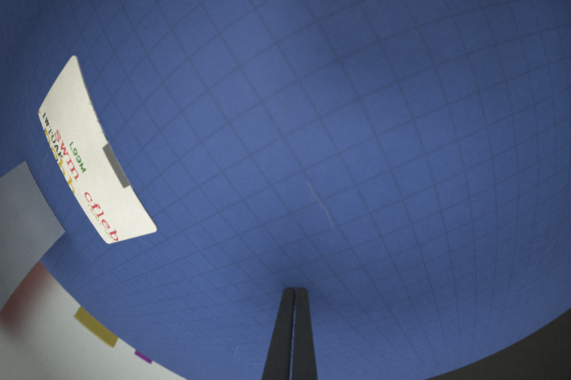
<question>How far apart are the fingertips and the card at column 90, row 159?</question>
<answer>Approx. 4.4 in.</answer>
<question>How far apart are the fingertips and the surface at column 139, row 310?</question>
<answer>Approx. 5.7 in.</answer>
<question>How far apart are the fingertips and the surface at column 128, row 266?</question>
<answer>Approx. 4.0 in.</answer>
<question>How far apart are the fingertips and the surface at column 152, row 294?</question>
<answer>Approx. 3.9 in.</answer>
